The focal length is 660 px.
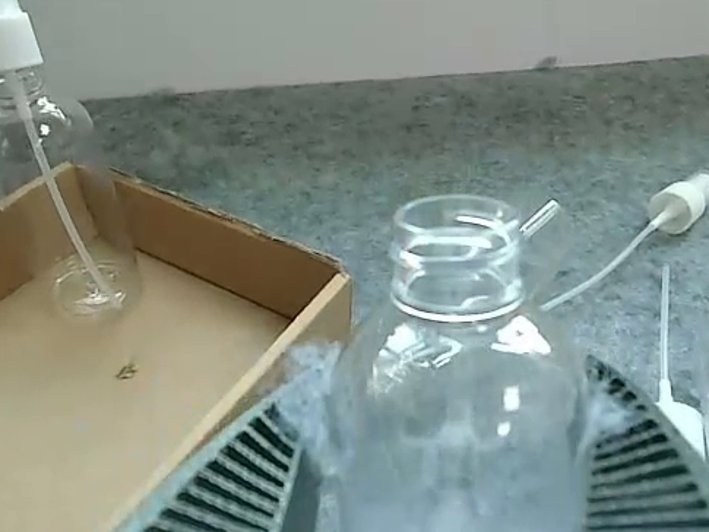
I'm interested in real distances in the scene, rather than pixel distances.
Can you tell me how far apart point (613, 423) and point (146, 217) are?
243mm

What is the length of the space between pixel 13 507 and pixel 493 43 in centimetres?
39.0

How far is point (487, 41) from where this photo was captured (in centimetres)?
45.3

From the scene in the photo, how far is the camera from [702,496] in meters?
0.086

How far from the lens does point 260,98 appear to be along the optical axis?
436 millimetres

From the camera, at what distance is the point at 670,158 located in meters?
0.383

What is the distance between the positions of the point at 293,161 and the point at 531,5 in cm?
20.0

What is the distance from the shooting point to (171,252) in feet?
0.995

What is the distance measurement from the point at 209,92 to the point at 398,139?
0.441 feet

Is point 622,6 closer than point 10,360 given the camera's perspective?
No

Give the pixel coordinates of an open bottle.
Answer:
(455, 275)

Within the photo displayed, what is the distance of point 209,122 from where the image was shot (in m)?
0.414

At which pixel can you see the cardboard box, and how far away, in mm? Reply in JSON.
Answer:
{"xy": [224, 269], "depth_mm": 290}

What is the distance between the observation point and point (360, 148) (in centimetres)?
39.1

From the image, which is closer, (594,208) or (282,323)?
(282,323)

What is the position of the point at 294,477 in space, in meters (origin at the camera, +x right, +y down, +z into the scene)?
(-0.009, 0.034, 0.104)

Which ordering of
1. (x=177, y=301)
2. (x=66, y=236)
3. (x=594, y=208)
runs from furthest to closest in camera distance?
(x=594, y=208) → (x=177, y=301) → (x=66, y=236)

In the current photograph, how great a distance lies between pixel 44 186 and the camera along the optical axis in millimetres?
245

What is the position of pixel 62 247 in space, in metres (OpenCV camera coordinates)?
(-0.114, -0.007, 0.264)
